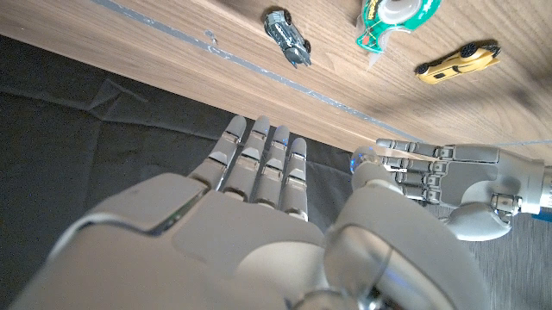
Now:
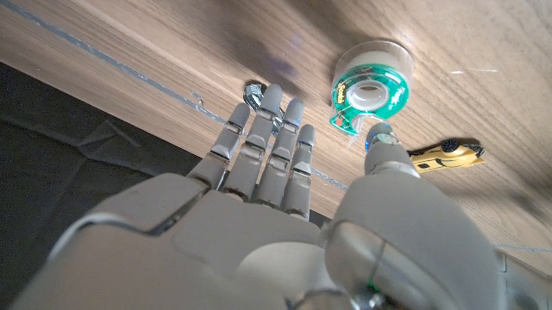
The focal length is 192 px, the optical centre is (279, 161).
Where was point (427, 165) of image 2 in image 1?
[443, 74]
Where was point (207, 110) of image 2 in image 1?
[220, 50]
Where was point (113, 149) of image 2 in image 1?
[123, 108]
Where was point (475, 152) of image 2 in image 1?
[492, 53]
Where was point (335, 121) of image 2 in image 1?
[362, 40]
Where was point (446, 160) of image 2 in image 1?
[462, 66]
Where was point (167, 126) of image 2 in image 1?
[175, 75]
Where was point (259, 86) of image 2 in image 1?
[281, 13]
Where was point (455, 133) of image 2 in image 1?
[476, 35]
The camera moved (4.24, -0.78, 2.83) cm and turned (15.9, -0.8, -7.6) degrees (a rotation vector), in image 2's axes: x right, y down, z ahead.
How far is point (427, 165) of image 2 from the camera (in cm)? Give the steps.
Match in image 1: (443, 74)
Lens distortion: small, but non-square pixels can throw off triangulation
Estimated depth ≈ 21.5 cm
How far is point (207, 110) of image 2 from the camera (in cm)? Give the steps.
Match in image 1: (220, 50)
Lens distortion: small, but non-square pixels can throw off triangulation
Estimated depth ≈ 29.6 cm
